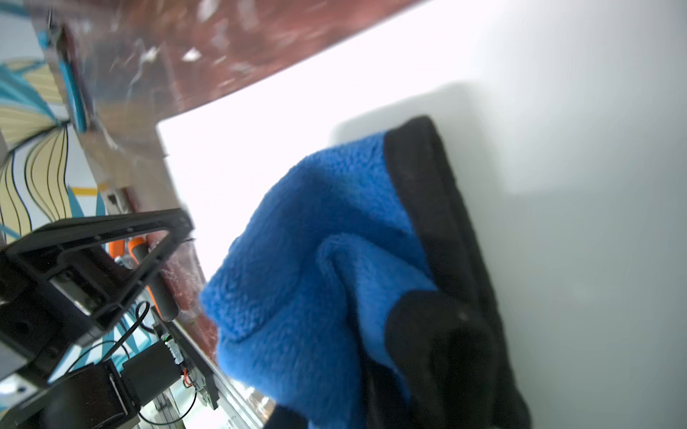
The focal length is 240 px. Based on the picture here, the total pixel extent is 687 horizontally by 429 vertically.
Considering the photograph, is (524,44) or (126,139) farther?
(126,139)

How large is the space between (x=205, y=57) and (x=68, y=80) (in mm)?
310

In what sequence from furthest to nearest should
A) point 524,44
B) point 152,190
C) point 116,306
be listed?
point 152,190 → point 116,306 → point 524,44

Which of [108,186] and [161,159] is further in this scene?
[108,186]

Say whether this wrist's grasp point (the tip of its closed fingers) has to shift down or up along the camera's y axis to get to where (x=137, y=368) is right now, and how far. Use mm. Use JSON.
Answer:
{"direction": "down", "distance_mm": 146}

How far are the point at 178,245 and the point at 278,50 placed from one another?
153 millimetres

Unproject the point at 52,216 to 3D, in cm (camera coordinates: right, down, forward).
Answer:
(-54.1, 1.0, 45.5)

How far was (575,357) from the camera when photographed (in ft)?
0.198

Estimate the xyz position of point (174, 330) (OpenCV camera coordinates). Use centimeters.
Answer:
(-24.4, 16.7, 36.0)

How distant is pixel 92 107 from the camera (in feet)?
0.932

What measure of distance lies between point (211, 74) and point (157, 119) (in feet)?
0.297

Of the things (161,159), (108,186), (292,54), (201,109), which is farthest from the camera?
(108,186)

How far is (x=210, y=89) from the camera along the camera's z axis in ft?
0.402

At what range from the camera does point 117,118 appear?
9.22 inches

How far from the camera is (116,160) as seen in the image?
289mm

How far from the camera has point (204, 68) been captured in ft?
0.393

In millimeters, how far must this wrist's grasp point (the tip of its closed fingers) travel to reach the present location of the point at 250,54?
115

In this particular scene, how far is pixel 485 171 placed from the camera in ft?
0.196

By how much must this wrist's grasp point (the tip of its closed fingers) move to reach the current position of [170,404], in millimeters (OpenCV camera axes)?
(-282, 253, 309)

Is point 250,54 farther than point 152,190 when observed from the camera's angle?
No

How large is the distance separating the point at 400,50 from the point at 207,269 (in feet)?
0.688

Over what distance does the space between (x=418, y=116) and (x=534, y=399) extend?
8.3 cm

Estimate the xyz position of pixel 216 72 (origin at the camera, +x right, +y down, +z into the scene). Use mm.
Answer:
(-58, -62, 115)

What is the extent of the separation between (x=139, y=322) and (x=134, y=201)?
0.207 m

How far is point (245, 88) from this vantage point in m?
0.105

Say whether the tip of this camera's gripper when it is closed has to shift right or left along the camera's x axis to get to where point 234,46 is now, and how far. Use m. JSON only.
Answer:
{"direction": "left", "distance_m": 0.045}

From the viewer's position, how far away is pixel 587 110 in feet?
0.152
